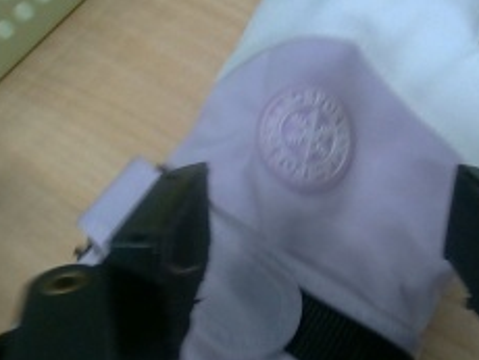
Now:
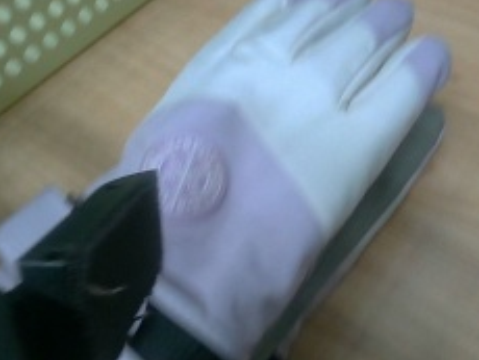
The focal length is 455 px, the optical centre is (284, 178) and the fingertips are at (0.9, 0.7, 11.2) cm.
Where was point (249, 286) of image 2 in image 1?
[403, 263]
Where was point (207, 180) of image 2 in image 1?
[334, 139]
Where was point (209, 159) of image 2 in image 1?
[334, 113]
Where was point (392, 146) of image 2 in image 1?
out of view
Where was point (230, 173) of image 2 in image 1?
[355, 131]
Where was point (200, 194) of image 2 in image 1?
[330, 156]
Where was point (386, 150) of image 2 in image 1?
out of view
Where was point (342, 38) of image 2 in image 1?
out of view
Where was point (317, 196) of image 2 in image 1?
[469, 152]
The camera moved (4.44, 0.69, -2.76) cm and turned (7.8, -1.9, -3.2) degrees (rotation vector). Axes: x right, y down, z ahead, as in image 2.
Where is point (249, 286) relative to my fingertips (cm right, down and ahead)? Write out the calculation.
Same point in image 1: (403, 263)
Lens distortion: small
With the camera's turn undone = (403, 263) rotated by (-7.8, 1.9, 3.2) degrees = (417, 338)
Disparity in x = 417 - 249 = 168 px
Pixels from centre = 417 - 284 = 133 px
Depth = (focal length × move right - pixels from centre × move ahead) / disparity = (455 × 4.44 - 133 × (-2.76)) / 168 = (2020.2 - (-367.08)) / 168 = 2387.28 / 168 = 14.2 cm
Right of the camera = (x - centre x) × depth / focal length = (249 - 284) × 14.2 / 455 = -1.1 cm
Down from the camera = (y - centre y) × depth / focal length = (286 - 178) × 14.2 / 455 = 3.4 cm
Offset = (right, down, depth) - fingertips = (-1.1, 3.4, 14.2) - (0.9, 0.7, 11.2) = (-2.0, 2.7, 3.0) cm
Would closing now pinch that exact spot? no
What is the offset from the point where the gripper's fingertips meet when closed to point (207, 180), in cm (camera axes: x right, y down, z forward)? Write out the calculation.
Same point in image 1: (334, 139)
Lens distortion: small
With the camera's turn undone = (334, 139) rotated by (-7.8, 1.9, 3.2) degrees = (350, 204)
Disparity in x = 350 - 207 = 143 px
Pixels from centre = 350 - 284 = 66 px
Depth = (focal length × move right - pixels from centre × move ahead) / disparity = (455 × 4.44 - 66 × (-2.76)) / 143 = (2020.2 - (-182.16)) / 143 = 2202.36 / 143 = 15.4 cm
Right of the camera = (x - centre x) × depth / focal length = (207 - 284) × 15.4 / 455 = -2.6 cm
Down from the camera = (y - centre y) × depth / focal length = (180 - 178) × 15.4 / 455 = 0.1 cm
Offset = (right, down, depth) - fingertips = (-2.6, 0.1, 15.4) - (0.9, 0.7, 11.2) = (-3.5, -0.6, 4.2) cm
Would closing now pinch that exact spot? no
